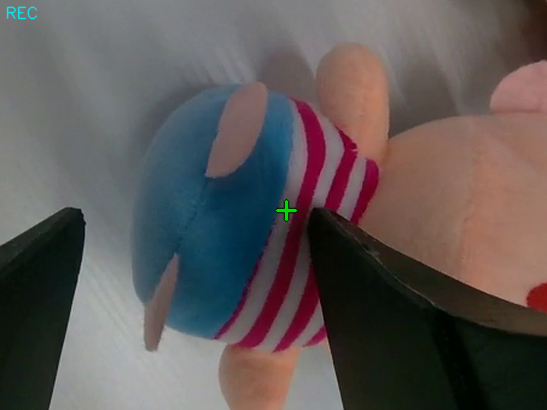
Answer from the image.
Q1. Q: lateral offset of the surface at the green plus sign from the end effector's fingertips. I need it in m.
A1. 0.03 to the right

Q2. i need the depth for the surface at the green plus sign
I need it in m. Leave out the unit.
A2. 0.14

